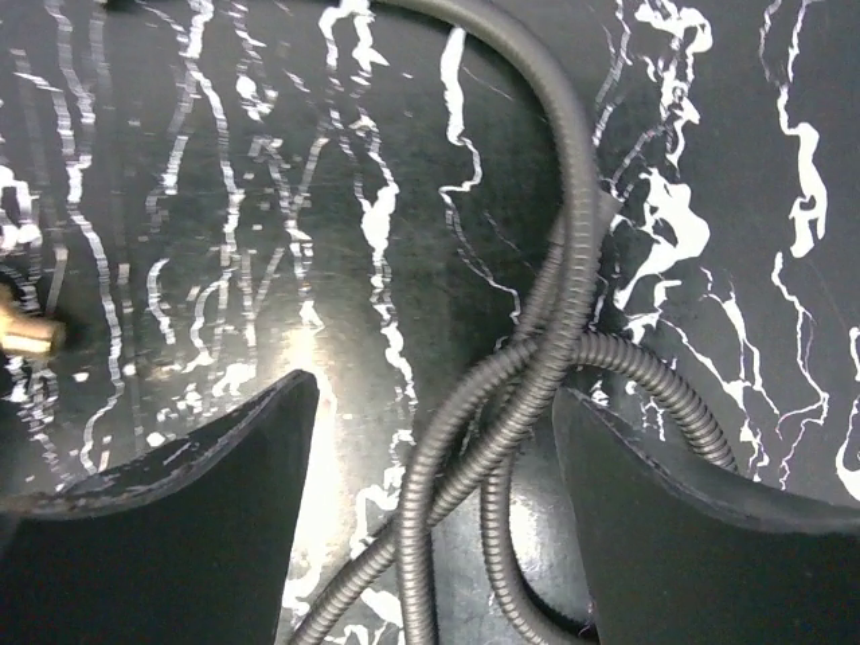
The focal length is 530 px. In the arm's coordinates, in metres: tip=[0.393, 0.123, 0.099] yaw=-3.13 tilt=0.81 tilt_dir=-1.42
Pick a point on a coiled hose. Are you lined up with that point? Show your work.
Coiled hose: pixel (551, 343)
Where the gripper would land if it went straight down: (458, 357)
Gap right in the image ≈ 0.037 m
Gap up in the image ≈ 0.011 m
Image right, in the arm's axes = (cos(yaw), sin(yaw)) = (cos(-3.13), sin(-3.13)) = (-1.000, -0.012)
Image up, in the arm's axes = (-sin(yaw), cos(yaw)) = (0.012, -1.000)
Move = gap right · image right + gap up · image up = 0.037 · (-1.000, -0.012) + 0.011 · (0.012, -1.000) = (-0.037, -0.011) m
Goal = tip + move = (0.393, 0.123) + (-0.037, -0.011) = (0.356, 0.112) m
Distance to move = √((-0.037)² + (-0.011)²) = 0.039 m
Lined up (within 0.02 m)? 0.039 ≥ 0.02, so no
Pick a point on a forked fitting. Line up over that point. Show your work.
Forked fitting: pixel (28, 336)
Where the gripper would land if it went straight down: (458, 357)
Gap right in the image ≈ -0.194 m
Gap up in the image ≈ 0.010 m
Image right, in the arm's axes = (cos(yaw), sin(yaw)) = (cos(-3.13), sin(-3.13)) = (-1.000, -0.012)
Image up, in the arm's axes = (-sin(yaw), cos(yaw)) = (0.012, -1.000)
Move = gap right · image right + gap up · image up = -0.194 · (-1.000, -0.012) + 0.010 · (0.012, -1.000) = (0.194, -0.008) m
Goal = tip + move = (0.393, 0.123) + (0.194, -0.008) = (0.587, 0.115) m
Distance to move = √(0.194² + (-0.008)²) = 0.194 m
Lined up to begin with (within 0.02 m)? 0.194 ≥ 0.02, so no
